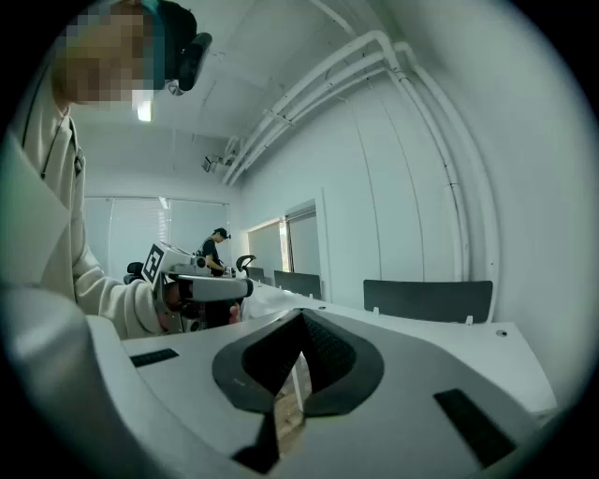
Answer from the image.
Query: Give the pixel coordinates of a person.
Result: (211, 248)
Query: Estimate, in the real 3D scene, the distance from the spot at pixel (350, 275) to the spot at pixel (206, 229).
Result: 9.1 feet
